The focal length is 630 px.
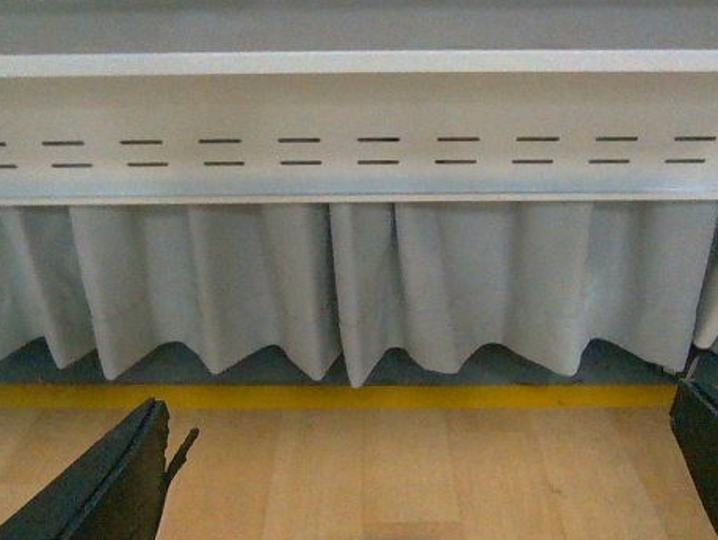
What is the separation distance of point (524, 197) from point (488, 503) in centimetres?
37.6

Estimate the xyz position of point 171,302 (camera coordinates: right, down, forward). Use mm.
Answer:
(-271, 46, 898)

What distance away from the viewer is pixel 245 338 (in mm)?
923

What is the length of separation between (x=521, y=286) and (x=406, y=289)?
170 mm

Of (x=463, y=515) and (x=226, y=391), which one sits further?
(x=226, y=391)

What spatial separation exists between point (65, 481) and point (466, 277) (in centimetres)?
85.1

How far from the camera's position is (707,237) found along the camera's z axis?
79.5cm

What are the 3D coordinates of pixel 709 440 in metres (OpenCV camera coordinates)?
(0.050, 0.025, 0.091)

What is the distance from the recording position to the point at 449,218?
0.864 metres

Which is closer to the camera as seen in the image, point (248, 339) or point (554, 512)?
point (554, 512)

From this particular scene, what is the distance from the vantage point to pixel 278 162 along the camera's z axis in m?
0.733

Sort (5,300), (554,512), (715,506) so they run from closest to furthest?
(715,506), (554,512), (5,300)

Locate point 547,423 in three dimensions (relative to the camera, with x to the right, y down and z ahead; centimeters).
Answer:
(26.1, 21.2, 87.2)

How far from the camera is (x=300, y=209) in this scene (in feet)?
2.550

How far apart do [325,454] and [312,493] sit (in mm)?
63

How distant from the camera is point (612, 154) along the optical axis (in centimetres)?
72.8

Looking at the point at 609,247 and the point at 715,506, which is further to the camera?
the point at 609,247

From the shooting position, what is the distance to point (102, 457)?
0.269 feet

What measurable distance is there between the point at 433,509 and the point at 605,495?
0.215m

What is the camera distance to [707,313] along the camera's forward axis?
84.2cm

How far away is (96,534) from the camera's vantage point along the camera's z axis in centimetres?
7.5

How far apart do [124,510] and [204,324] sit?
81.5 centimetres

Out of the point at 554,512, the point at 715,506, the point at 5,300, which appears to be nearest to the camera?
the point at 715,506
